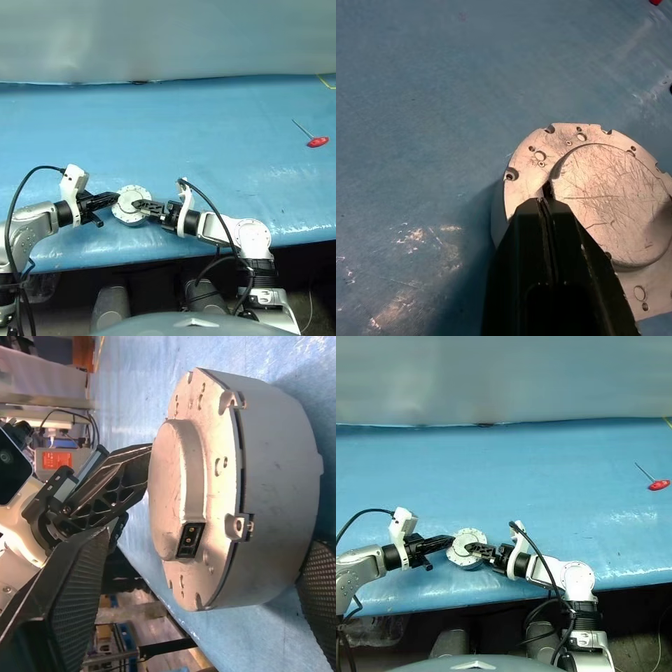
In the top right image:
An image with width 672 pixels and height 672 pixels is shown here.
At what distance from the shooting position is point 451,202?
0.141 m

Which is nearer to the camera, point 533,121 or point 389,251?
point 389,251

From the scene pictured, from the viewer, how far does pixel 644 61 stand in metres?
0.333

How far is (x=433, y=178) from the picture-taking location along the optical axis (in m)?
0.144

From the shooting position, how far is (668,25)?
440 mm

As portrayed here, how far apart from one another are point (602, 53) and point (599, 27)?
5.4cm

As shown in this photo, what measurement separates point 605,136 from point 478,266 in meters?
0.088

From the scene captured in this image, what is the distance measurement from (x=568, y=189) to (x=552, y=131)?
1.22 inches

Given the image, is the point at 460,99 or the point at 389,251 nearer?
the point at 389,251

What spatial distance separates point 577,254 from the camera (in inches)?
2.64

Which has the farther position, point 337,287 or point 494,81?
point 494,81

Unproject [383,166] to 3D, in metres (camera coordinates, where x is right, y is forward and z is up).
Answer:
(-0.059, 0.137, 0.000)

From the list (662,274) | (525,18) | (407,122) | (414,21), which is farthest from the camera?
(525,18)

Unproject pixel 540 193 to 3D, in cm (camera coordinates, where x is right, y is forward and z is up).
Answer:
(1.4, 11.0, -1.0)

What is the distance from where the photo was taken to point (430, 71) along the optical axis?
180 millimetres

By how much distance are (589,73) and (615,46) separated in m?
0.090

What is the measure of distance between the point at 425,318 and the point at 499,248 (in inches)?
2.38

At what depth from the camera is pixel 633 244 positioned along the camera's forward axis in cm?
10.4

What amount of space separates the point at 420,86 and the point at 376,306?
12.1 centimetres

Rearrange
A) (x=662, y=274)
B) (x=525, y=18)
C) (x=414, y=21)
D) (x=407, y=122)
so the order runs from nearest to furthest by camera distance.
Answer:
(x=662, y=274)
(x=407, y=122)
(x=414, y=21)
(x=525, y=18)

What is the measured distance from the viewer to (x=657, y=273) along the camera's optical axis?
0.106 metres

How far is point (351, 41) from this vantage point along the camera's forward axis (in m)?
0.166

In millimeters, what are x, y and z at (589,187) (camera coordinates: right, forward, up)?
(36, 113, -8)
